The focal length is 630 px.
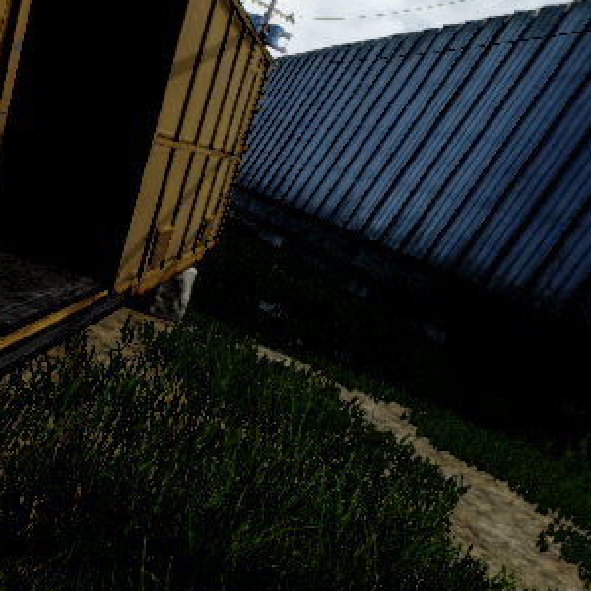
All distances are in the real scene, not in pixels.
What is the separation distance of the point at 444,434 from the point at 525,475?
1146mm

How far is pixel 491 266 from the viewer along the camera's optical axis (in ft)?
56.8

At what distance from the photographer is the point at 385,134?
2625 centimetres

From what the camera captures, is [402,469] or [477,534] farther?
[402,469]

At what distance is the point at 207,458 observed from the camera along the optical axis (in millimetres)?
4739

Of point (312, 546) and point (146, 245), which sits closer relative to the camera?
point (312, 546)

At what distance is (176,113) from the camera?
6.20 metres

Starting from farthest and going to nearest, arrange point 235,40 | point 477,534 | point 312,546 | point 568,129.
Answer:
1. point 568,129
2. point 235,40
3. point 477,534
4. point 312,546

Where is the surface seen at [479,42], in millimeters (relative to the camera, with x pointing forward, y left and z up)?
(24374, -6841, 9532)

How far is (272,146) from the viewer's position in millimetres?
36533

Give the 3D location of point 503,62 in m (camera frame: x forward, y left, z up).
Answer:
(22.32, -7.06, 8.03)

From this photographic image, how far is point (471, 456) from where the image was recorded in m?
8.64

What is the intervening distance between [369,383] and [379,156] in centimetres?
1728

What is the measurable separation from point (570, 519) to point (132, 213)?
6.59 m

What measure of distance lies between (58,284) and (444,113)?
20.9 m

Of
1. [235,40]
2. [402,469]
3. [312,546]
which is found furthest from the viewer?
[235,40]

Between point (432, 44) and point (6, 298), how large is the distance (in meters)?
26.5

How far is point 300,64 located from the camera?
41.0 m

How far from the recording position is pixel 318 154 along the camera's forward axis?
3097 centimetres

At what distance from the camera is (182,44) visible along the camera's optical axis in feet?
18.6

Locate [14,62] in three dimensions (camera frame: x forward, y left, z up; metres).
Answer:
(3.03, 1.39, 1.15)

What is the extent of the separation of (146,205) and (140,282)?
1.03 metres

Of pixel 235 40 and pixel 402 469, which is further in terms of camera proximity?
pixel 235 40
